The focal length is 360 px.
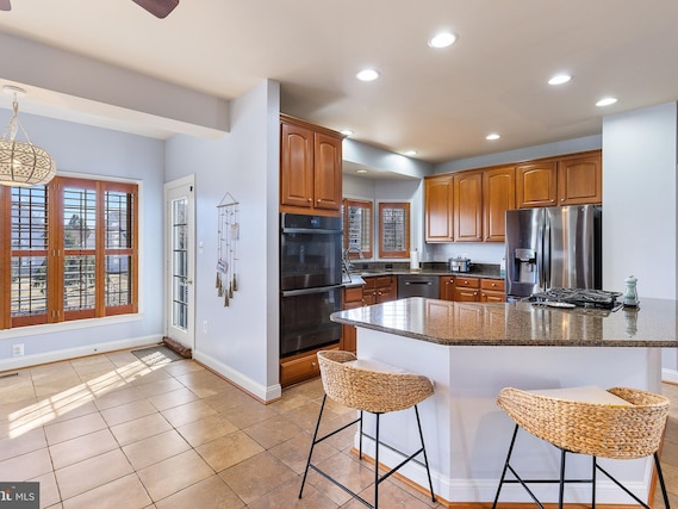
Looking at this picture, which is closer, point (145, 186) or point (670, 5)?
point (670, 5)

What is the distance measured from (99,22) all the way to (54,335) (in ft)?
11.0

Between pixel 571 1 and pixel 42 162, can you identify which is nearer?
pixel 571 1

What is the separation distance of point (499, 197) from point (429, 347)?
12.1 ft

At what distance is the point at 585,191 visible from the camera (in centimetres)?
413

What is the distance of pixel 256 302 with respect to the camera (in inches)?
122

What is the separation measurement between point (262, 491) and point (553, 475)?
1.46 metres

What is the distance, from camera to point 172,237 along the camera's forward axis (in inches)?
185

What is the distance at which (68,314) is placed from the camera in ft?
13.4

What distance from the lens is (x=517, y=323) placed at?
1.86 meters

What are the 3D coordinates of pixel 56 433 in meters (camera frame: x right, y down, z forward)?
(-1.94, 1.23, 2.49)

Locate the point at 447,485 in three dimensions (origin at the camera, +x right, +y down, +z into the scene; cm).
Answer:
(54, 115, 180)

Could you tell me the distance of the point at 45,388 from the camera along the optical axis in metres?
3.27

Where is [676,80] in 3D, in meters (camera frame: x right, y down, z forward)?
(2.68, -1.39, 2.89)

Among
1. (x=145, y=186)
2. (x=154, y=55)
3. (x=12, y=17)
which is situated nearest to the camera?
(x=12, y=17)

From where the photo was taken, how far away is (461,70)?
2.74 m

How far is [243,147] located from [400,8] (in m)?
1.76

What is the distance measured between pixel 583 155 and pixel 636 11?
2399 mm

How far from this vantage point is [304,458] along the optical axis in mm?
2199

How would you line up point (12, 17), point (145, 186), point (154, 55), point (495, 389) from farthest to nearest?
point (145, 186) → point (154, 55) → point (12, 17) → point (495, 389)

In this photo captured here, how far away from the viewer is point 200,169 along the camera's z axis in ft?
13.0

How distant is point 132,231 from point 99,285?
2.48 feet
